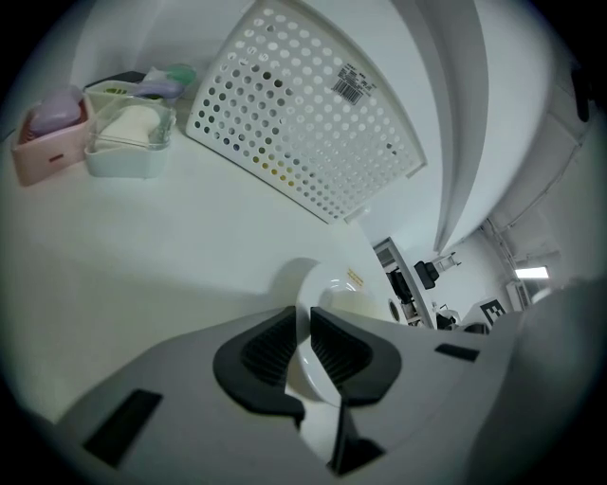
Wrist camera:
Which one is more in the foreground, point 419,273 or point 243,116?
When point 419,273 and point 243,116 are compared by distance to the camera, the closer is point 243,116.

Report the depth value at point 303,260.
The camera sees point 303,260 at a depth of 6.9 inches.

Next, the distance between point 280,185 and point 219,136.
Between point 280,185 and point 219,136, the distance is 4.4 inches.

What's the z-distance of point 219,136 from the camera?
The scene depth at point 219,136 is 5.8 inches.

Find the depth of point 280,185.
Point 280,185 sits 8.4 inches from the camera.

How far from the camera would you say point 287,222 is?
The distance between the lens and point 287,222 is 7.7 inches.

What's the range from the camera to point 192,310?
From the lens, point 192,310 is about 2.8 inches away.

